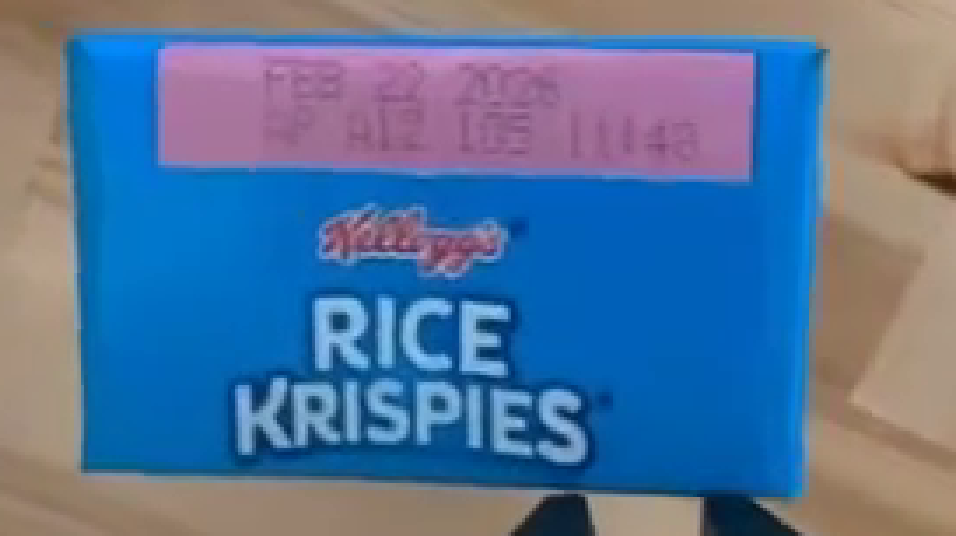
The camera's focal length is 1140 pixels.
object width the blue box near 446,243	1.5 in
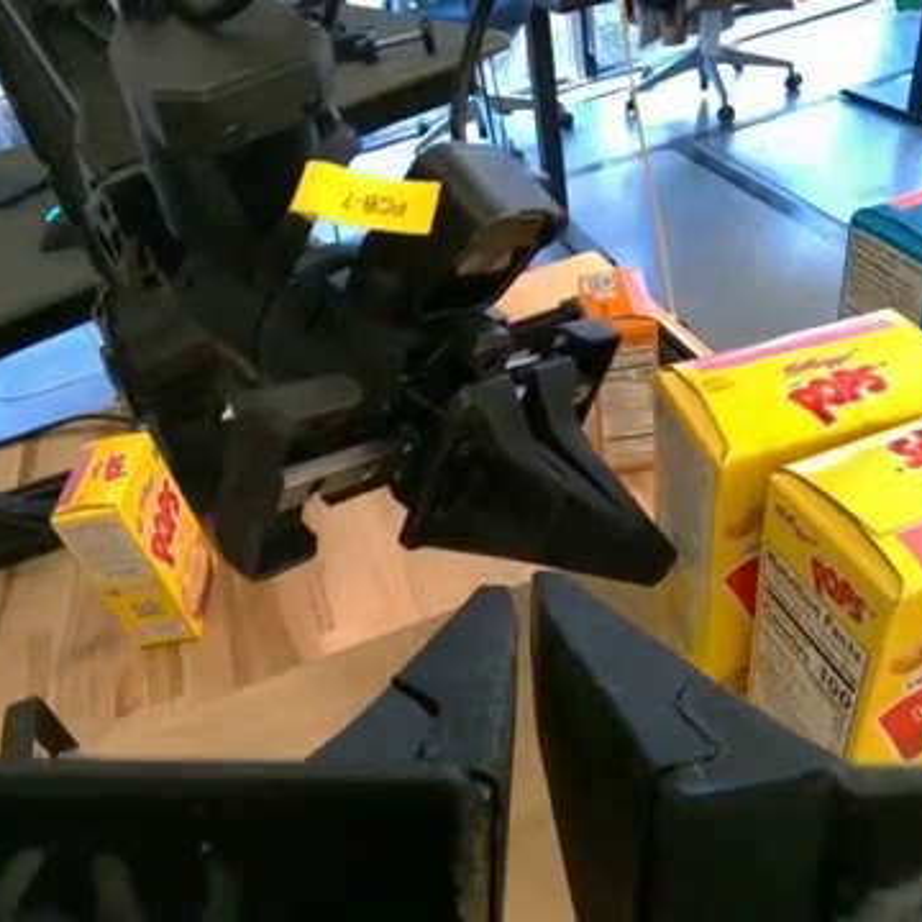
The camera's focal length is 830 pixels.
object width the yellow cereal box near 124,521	3.0 in
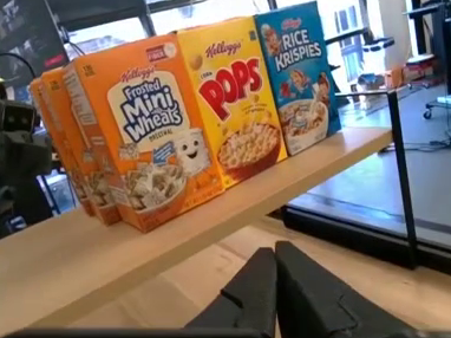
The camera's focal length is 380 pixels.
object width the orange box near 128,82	3.0 in
